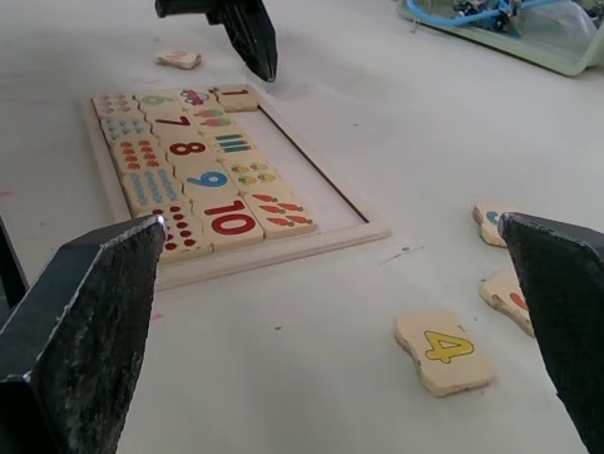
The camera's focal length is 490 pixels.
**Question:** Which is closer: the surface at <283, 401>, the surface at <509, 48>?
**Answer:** the surface at <283, 401>

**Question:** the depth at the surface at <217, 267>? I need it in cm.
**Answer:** approx. 21.5 cm

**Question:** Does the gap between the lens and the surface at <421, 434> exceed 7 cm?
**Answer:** yep

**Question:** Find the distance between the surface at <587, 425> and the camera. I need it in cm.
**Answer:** approx. 7.9 cm

